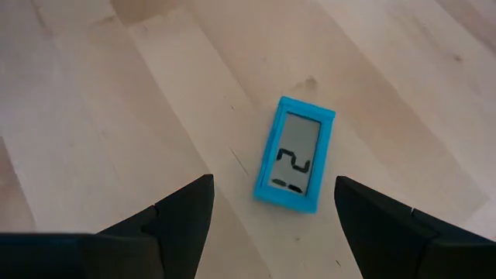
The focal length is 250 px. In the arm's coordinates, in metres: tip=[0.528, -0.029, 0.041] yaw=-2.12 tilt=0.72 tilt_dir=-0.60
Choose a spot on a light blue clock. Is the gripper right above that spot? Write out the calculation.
Light blue clock: pixel (295, 153)
Where the gripper would land: (266, 197)
Error right in the picture ≈ 0.018 m
Error up in the picture ≈ 0.026 m
Picture right, in the arm's axes = (cos(yaw), sin(yaw)) = (cos(-2.12), sin(-2.12)) = (-0.522, -0.853)
Picture up, in the arm's axes = (-sin(yaw), cos(yaw)) = (0.853, -0.522)
Move = error right × picture right + error up × picture up = 0.018 × (-0.522, -0.853) + 0.026 × (0.853, -0.522) = (0.013, -0.029) m
Goal = tip + move = (0.528, -0.029) + (0.013, -0.029) = (0.541, -0.058) m
Distance to move = √(0.013² + (-0.029)²) = 0.032 m
Lined up (within 0.02 m)? 0.032 ≥ 0.02, so no
